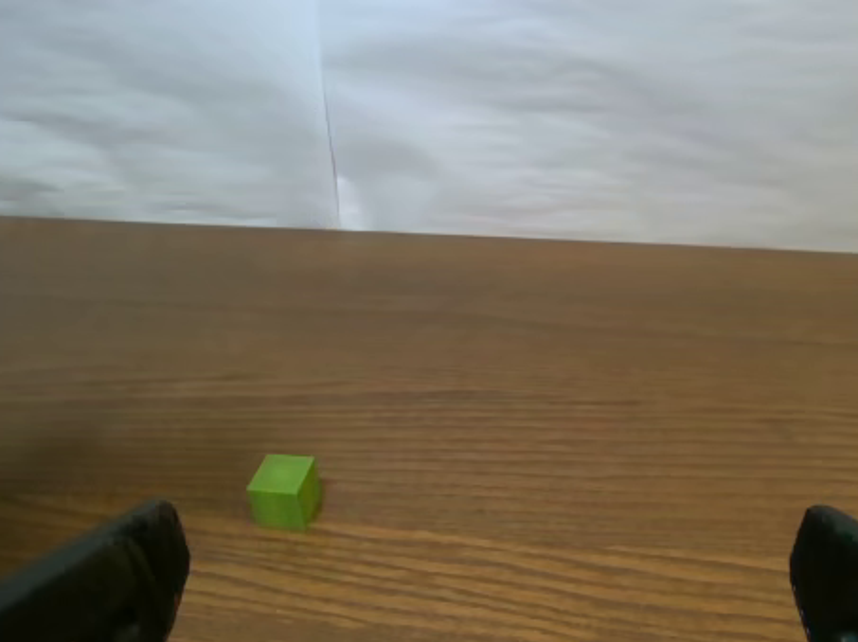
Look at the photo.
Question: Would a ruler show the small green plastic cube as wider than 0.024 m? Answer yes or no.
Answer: yes

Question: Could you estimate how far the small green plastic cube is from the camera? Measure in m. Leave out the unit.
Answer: 0.308

